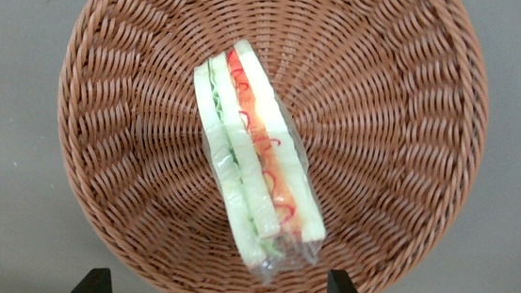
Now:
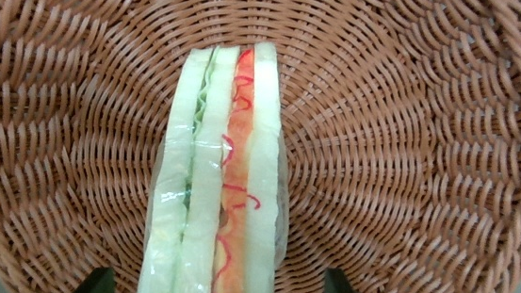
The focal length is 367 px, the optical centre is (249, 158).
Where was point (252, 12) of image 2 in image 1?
[222, 24]
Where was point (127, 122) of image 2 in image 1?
[172, 137]
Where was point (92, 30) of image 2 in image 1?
[124, 87]
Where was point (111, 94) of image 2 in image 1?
[154, 124]
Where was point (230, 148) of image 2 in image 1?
[247, 116]
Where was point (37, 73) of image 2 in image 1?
[103, 131]
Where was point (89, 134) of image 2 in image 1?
[151, 157]
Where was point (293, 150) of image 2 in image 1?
[293, 105]
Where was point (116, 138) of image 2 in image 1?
[170, 152]
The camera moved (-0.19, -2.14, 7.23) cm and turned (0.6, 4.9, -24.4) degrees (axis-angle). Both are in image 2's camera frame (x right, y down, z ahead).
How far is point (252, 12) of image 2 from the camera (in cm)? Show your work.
In image 1: (222, 24)
Lens distortion: small
Corrected for the turn = (222, 24) rotated by (-0.6, -4.9, 24.4) degrees = (249, 22)
Parallax in y = 22 - 12 = 10 px
Pixels from centre = 22 - 158 = -136 px
Depth = (focal length · move down - pixels from centre · move ahead) / parallax = (367 · (-2.14) - (-136) · 7.23) / 10 = (-785.38 - (-983.28)) / 10 = 197.9 / 10 = 19.8 cm
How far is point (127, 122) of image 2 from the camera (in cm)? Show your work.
In image 1: (172, 137)
Lens distortion: small
Corrected for the turn = (172, 137) rotated by (-0.6, -4.9, 24.4) degrees = (155, 103)
Parallax in x = 155 - 127 = 28 px
Pixels from centre = 155 - 249 = -94 px
Depth = (focal length · move right - pixels from centre · move ahead) / parallax = (367 · (-0.19) - (-94) · 7.23) / 28 = (-69.73 - (-679.62)) / 28 = 609.89 / 28 = 21.8 cm
